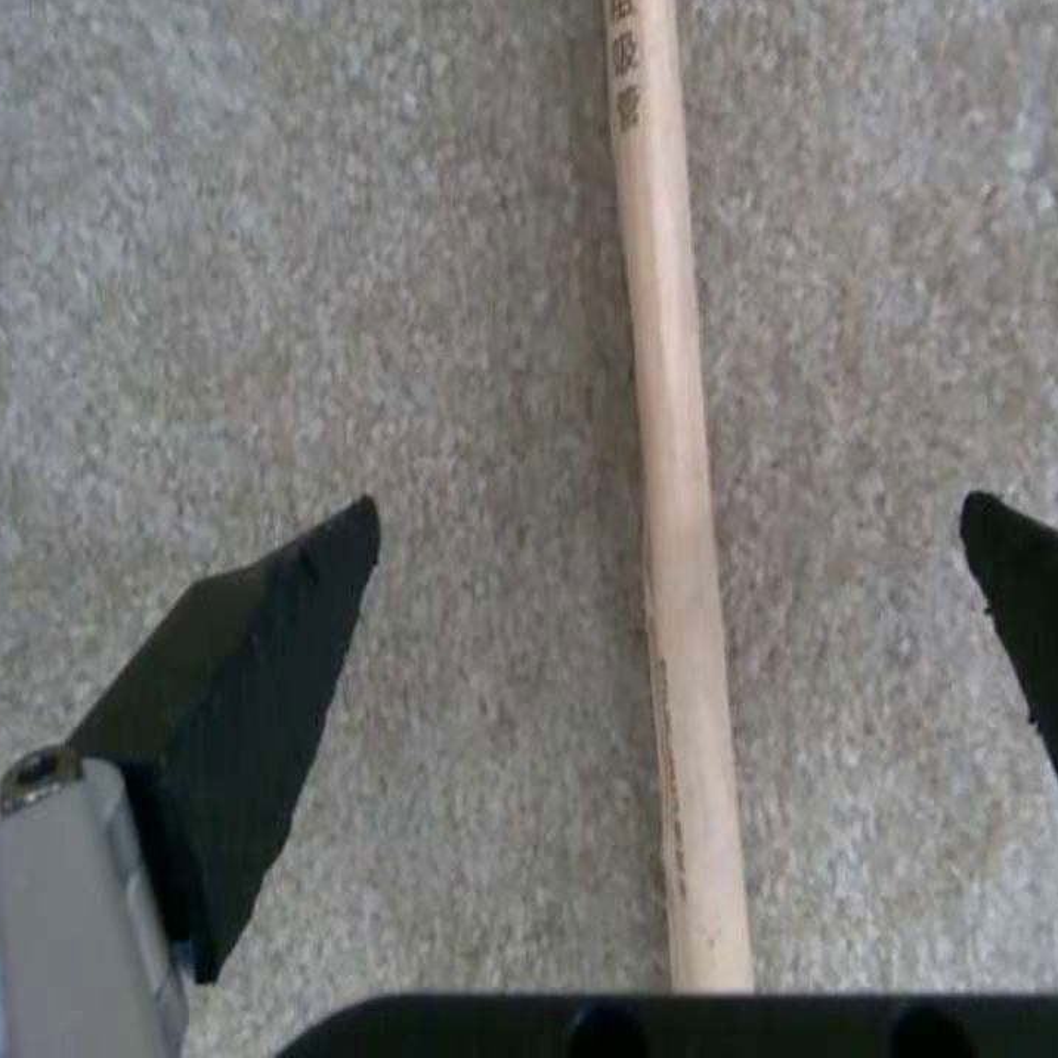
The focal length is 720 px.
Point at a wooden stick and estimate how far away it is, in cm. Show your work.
Pixel: (711, 952)
Opposite edges: (647, 494), (710, 489)
Apparent span = √((710 - 647)² + (494 - 489)²) = 63 px
Real span ≈ 1.2 cm
Distance = focal length × real span / apparent span = 720 × 1.2 / 63 = 13.7 cm
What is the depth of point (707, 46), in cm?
13.9
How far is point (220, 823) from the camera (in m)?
0.078
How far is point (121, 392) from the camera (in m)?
0.143
